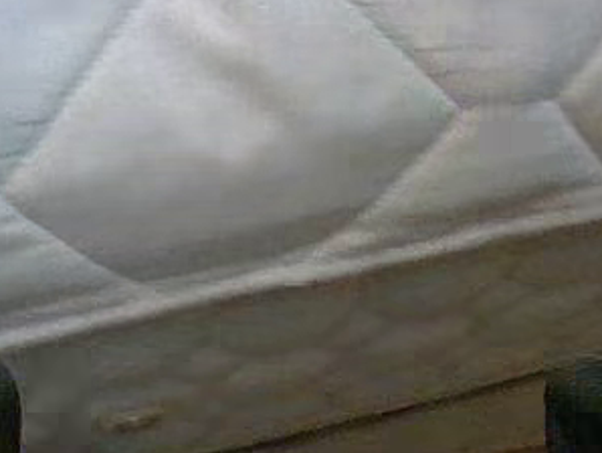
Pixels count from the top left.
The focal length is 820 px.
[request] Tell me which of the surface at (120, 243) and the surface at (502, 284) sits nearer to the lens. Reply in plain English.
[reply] It's the surface at (120, 243).
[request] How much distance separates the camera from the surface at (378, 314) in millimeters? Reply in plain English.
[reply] Around 364 mm.
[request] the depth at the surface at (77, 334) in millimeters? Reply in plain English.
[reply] Looks like 295 mm.
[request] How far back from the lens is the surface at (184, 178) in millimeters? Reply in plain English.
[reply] The surface at (184, 178) sits about 268 mm away.
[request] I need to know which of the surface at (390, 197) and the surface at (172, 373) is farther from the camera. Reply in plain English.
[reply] Probably the surface at (172, 373).
